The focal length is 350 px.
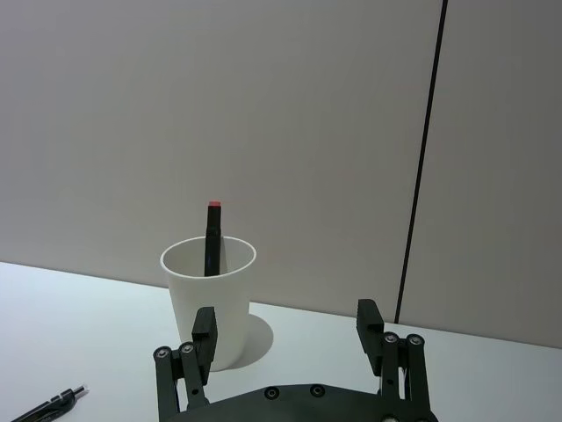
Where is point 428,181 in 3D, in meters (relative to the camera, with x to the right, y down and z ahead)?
(0.149, -0.030, 0.344)

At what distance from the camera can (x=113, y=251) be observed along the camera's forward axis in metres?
0.47

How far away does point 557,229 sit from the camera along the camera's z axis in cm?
32.8

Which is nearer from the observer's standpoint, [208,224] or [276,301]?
[208,224]

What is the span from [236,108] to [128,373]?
0.29 metres

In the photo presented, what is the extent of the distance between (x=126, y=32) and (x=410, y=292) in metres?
0.42

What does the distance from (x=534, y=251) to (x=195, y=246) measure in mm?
340

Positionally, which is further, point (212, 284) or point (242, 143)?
point (242, 143)

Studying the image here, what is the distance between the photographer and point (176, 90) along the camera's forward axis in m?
0.38

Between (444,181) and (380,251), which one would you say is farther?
(380,251)

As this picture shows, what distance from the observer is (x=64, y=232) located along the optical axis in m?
0.48

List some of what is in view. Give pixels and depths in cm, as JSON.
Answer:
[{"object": "pen", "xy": [57, 405], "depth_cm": 28.7}]

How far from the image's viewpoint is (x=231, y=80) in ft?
1.19

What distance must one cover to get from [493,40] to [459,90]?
45 mm

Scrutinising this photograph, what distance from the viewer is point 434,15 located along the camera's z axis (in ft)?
0.98

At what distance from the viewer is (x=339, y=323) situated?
401 millimetres

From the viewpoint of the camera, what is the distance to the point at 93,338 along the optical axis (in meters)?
0.38

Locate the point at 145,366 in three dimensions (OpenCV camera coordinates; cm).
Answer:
(-13.5, 15.5, 34.5)
